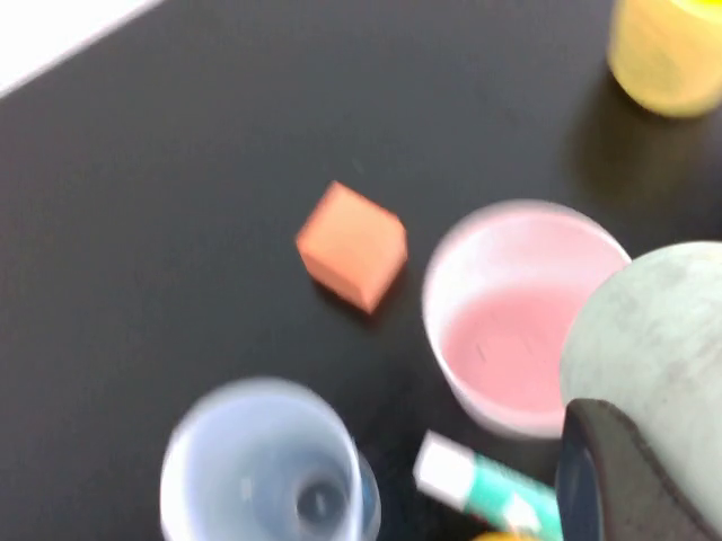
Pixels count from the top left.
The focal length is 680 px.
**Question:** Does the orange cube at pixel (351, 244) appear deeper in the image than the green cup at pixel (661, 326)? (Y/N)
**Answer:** Y

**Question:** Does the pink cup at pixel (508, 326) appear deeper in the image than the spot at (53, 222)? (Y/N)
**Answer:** N

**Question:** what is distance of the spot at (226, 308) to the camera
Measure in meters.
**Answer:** 0.349 m

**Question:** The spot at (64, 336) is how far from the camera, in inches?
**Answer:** 13.8 in

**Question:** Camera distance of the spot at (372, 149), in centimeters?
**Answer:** 38.0 cm

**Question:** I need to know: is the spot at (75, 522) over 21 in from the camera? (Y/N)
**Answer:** N

